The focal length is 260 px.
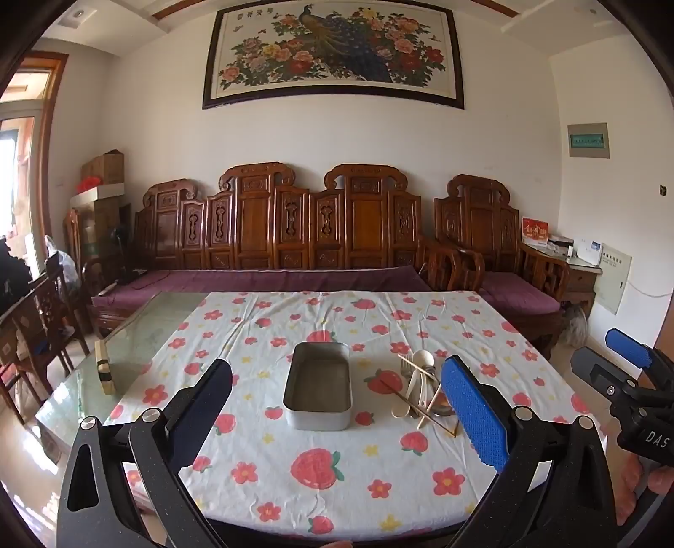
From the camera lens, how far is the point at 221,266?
1.60 meters

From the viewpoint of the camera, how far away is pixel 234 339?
672mm

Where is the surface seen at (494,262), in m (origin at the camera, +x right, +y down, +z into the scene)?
(1.103, -0.171, 1.569)

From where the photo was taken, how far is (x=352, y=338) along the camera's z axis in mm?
694

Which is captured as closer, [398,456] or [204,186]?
[398,456]

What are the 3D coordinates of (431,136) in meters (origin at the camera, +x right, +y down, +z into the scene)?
(0.633, -0.998, 1.428)

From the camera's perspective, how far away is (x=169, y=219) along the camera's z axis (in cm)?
155.1

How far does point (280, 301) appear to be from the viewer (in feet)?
2.95

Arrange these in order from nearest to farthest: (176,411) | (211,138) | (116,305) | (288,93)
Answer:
(176,411), (116,305), (288,93), (211,138)

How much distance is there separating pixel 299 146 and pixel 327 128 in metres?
0.22

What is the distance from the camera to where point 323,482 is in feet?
1.03

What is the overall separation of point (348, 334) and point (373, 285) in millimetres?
650

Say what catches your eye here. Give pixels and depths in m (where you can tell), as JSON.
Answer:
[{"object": "worktop", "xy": [139, 337], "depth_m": 0.634}, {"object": "dark band", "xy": [102, 371]}]

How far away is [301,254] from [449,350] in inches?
45.28

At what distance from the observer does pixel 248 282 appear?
137.2cm

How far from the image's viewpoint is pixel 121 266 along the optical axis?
4.519ft

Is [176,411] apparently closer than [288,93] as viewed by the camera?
Yes

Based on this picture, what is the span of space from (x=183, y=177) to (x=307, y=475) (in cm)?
192.5
